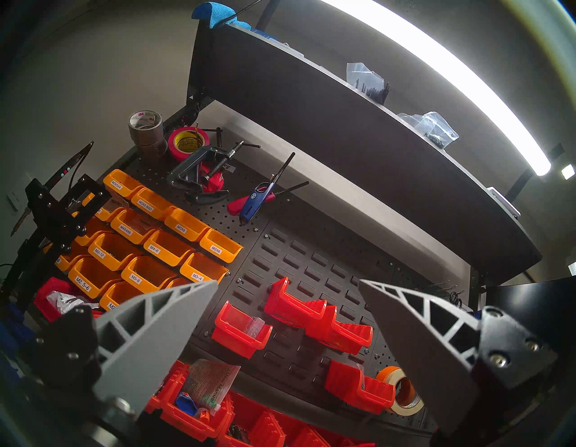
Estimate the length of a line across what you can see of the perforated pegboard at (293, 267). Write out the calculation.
True size: about 51.4 cm
Edge pixels: (242, 370), (321, 212)
Size in pixels = sqrt((321 - 242)^2 + (370 - 212)^2) = 177 px
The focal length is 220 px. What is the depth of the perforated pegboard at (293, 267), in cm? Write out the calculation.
Depth = focal length * true size / size in pixels = 220 * 51.4 / 177 = 63.9 cm
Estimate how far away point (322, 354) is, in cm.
56.1
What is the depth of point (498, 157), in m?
1.150
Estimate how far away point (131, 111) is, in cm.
82.1
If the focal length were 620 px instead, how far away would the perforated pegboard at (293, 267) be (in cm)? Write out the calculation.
Depth = focal length * true size / size in pixels = 620 * 51.4 / 177 = 180.0 cm
